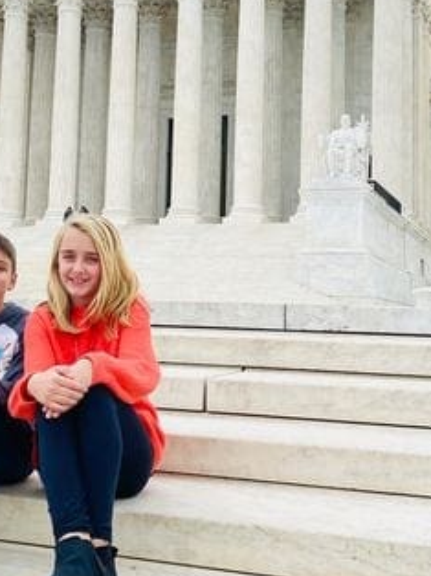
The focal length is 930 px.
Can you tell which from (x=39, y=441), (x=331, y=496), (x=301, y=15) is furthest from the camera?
(x=301, y=15)

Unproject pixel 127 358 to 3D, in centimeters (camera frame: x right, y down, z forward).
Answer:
(-37, 29, 393)

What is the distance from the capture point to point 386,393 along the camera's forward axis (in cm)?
523

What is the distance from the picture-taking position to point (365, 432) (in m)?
5.02

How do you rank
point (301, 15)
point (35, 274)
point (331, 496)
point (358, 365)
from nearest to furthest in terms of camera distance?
point (331, 496), point (358, 365), point (35, 274), point (301, 15)

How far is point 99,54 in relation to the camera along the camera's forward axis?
37.7m

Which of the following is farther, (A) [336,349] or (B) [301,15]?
(B) [301,15]

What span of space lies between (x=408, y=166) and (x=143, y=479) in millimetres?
29784

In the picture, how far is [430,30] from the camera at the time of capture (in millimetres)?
38174

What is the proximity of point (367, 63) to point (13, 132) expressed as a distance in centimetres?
1385

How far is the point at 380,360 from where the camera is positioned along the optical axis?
19.7 feet

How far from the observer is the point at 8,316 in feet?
14.7

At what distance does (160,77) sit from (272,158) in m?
6.47

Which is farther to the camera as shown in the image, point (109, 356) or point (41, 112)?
point (41, 112)

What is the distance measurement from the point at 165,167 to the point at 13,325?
34.3 m

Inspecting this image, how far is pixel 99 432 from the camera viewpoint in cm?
364

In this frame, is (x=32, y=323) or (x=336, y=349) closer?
(x=32, y=323)

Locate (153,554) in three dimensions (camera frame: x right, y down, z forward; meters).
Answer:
(-0.26, 1.11, 4.00)

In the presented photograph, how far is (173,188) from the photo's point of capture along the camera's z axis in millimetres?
32843

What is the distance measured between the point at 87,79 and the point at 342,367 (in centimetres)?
3335

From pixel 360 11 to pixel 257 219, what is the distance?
10397 mm

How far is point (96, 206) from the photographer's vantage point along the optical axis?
37.3m

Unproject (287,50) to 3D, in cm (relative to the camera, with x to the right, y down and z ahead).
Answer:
(287, -952, 3681)
